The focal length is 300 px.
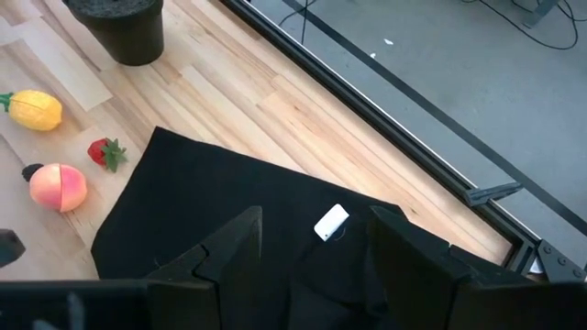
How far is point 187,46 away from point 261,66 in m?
0.126

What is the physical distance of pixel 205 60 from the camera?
477mm

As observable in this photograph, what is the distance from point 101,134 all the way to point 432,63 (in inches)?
73.97

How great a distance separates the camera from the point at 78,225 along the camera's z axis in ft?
1.122

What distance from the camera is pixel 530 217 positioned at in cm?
141.9

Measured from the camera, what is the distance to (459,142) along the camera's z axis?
61.51 inches

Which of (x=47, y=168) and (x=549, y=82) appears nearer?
(x=47, y=168)

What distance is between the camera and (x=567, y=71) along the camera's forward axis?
191.8 centimetres

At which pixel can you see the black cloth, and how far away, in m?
(206,197), 0.373 m

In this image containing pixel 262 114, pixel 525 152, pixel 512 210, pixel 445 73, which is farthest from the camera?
pixel 445 73

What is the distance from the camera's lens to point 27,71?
1.399 ft

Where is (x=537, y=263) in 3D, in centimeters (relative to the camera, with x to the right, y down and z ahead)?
(31.5, 12.4, 37.9)

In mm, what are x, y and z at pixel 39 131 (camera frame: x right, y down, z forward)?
(-329, -46, 387)

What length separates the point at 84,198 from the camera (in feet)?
1.127

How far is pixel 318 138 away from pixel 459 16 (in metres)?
2.199

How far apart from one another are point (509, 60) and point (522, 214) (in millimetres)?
1064

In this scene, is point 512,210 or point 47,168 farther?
point 512,210

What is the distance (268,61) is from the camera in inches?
19.44
